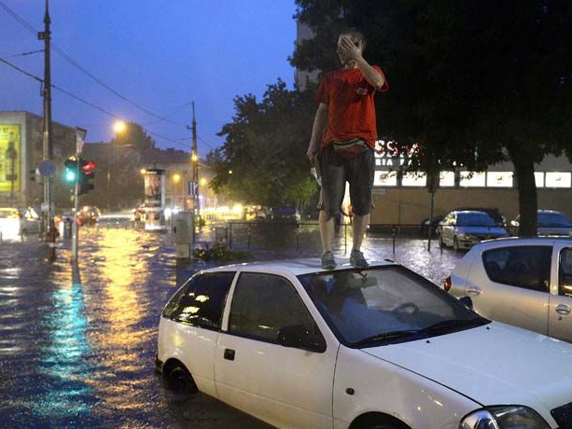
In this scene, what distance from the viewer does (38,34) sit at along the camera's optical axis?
2756cm

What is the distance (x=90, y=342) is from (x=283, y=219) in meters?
45.6

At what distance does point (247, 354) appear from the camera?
5.25 meters

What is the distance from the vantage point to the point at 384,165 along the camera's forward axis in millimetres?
44215

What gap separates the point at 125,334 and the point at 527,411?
23.7 ft

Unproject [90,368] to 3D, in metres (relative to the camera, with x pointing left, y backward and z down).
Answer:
(2.25, -7.85, 1.77)

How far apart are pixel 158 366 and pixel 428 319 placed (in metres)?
2.84

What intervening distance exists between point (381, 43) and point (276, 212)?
41281 mm

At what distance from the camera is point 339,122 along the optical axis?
5.96 meters

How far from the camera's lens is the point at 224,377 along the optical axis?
5519 millimetres

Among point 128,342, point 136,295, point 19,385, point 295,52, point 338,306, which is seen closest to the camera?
point 338,306

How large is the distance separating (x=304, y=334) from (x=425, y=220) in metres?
38.0

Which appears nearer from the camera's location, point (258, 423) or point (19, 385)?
point (258, 423)

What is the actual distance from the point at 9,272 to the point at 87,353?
11159mm

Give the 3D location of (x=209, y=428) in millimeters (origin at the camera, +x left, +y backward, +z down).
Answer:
(630, -5622, 1764)

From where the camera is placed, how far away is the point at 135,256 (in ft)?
78.5

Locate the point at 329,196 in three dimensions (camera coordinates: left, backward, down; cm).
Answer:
(-39, -620, -16)

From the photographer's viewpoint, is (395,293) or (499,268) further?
(499,268)

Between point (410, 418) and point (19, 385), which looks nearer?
point (410, 418)

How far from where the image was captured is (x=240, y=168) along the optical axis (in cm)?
4876

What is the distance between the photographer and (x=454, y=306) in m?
5.47

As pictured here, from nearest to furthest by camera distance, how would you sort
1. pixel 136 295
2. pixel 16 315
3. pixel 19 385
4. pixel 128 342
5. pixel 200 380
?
pixel 200 380 < pixel 19 385 < pixel 128 342 < pixel 16 315 < pixel 136 295

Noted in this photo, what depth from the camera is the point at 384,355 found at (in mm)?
4300
